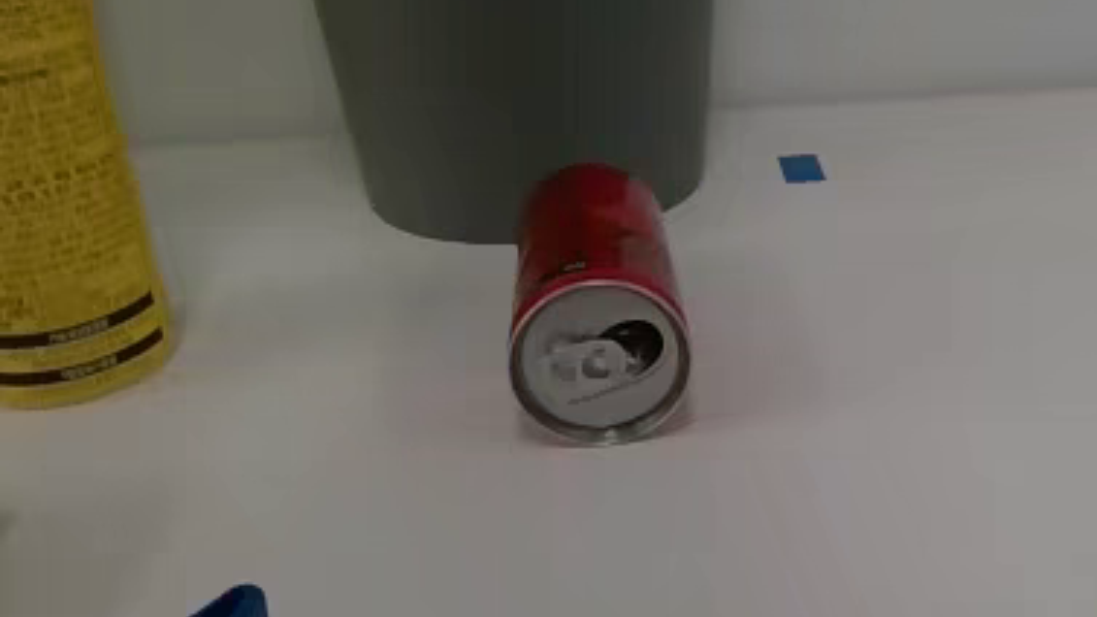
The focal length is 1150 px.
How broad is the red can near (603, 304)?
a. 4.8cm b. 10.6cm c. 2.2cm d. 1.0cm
a.

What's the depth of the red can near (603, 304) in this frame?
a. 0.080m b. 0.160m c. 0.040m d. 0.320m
d.

